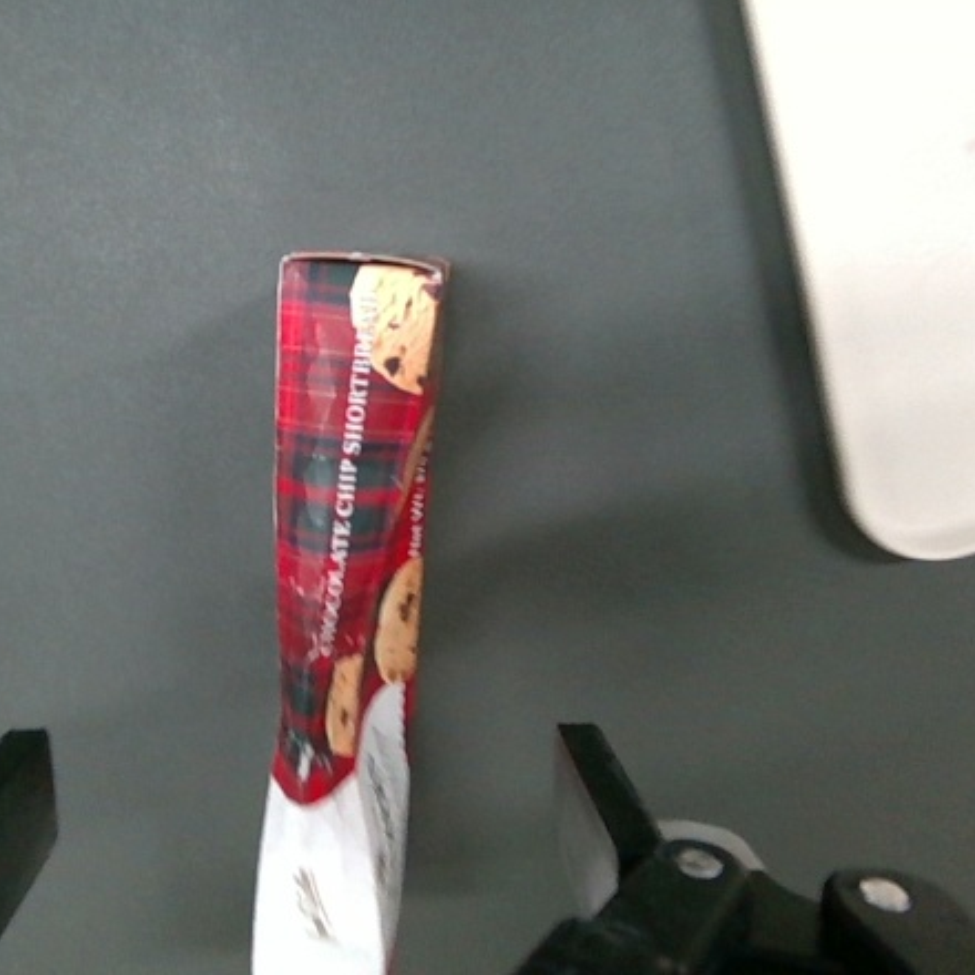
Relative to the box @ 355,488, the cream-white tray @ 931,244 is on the right in the image.
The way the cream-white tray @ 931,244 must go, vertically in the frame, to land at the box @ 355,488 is down.
